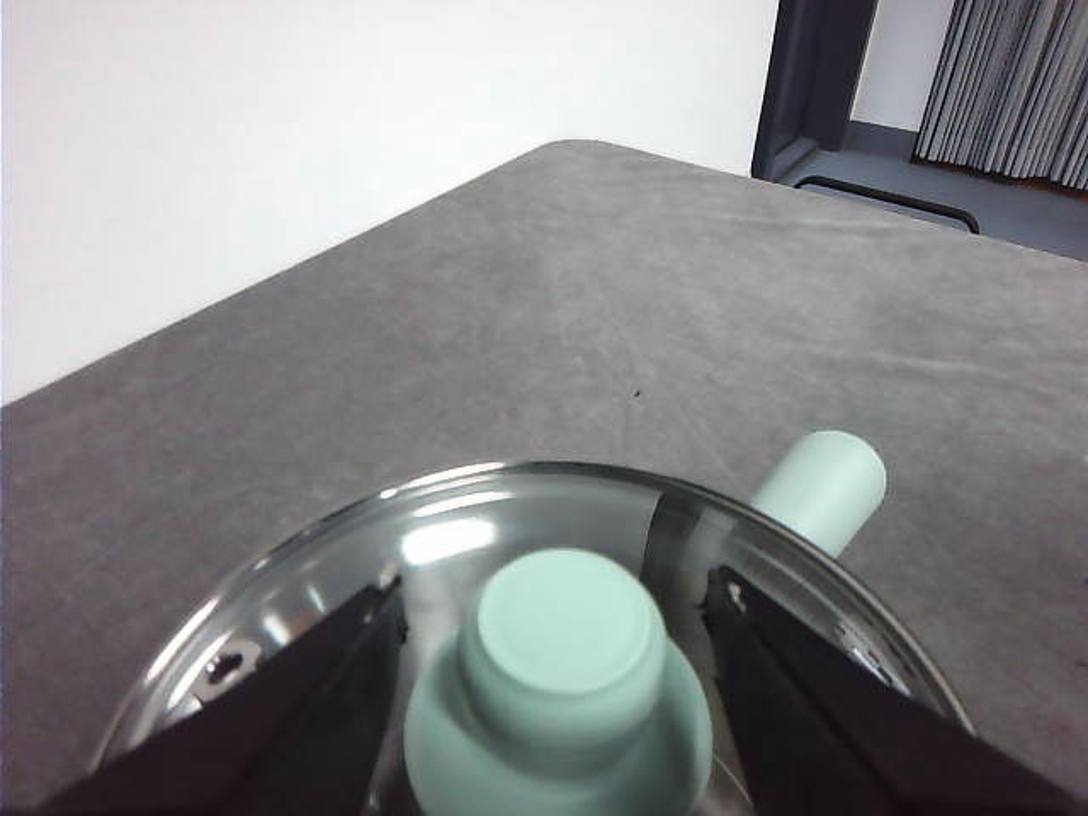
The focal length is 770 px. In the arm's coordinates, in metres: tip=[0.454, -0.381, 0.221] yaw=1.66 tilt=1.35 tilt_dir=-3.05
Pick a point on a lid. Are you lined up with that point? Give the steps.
Lid: at (447, 527)
Where the gripper would land if it went straight down: (562, 594)
Error right in the image ≈ -0.028 m
Error up in the image ≈ 0.053 m
Image right, in the arm's axes = (cos(yaw), sin(yaw)) = (cos(1.66), sin(1.66)) = (-0.089, 0.996)
Image up, in the arm's axes = (-sin(yaw), cos(yaw)) = (-0.996, -0.089)
Move = error right × image right + error up × image up = -0.028 × (-0.089, 0.996) + 0.053 × (-0.996, -0.089) = (-0.050, -0.033) m
New position = tip + move = (0.454, -0.381) + (-0.050, -0.033) = (0.404, -0.414) m
Length of the move = √((-0.050)² + (-0.033)²) = 0.060 m
Lined up (within 0.02 m)? 0.060 ≥ 0.02, so no
